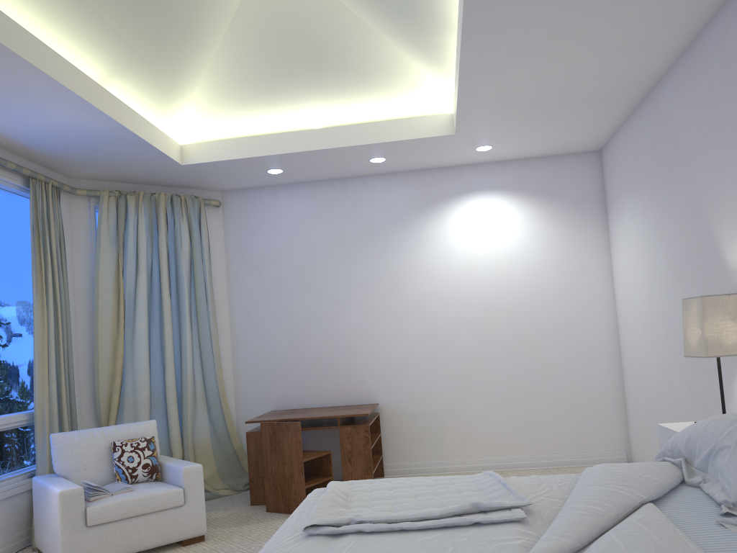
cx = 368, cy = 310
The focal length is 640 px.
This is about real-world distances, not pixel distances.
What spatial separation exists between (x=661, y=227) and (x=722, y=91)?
3.58 ft

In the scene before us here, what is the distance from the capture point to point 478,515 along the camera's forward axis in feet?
6.21

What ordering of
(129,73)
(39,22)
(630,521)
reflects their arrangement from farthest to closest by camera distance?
(129,73) → (39,22) → (630,521)

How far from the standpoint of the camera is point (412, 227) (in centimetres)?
530

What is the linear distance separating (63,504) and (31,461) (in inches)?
38.8

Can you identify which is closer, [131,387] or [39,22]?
[39,22]

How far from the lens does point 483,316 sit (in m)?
5.19

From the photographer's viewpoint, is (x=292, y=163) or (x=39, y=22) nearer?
(x=39, y=22)

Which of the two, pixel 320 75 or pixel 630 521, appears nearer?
pixel 630 521

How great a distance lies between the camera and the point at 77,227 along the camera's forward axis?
4.77 m

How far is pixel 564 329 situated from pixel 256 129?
9.36ft

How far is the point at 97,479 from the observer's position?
3789mm

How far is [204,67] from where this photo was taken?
4.25 meters

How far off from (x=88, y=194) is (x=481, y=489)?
12.7ft

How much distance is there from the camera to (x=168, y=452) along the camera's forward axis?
194 inches

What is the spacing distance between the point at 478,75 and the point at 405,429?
286 cm

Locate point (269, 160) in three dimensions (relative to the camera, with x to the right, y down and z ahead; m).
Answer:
(-0.73, -1.11, 4.72)

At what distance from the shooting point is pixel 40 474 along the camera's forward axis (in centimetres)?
406

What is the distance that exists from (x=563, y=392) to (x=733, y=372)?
202 centimetres

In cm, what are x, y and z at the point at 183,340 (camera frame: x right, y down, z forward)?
(-146, 23, 505)

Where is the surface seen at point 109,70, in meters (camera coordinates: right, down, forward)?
(-1.51, -1.40, 3.72)

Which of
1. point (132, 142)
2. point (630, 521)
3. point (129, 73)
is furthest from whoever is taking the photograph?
point (132, 142)

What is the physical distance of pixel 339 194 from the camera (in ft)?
17.6
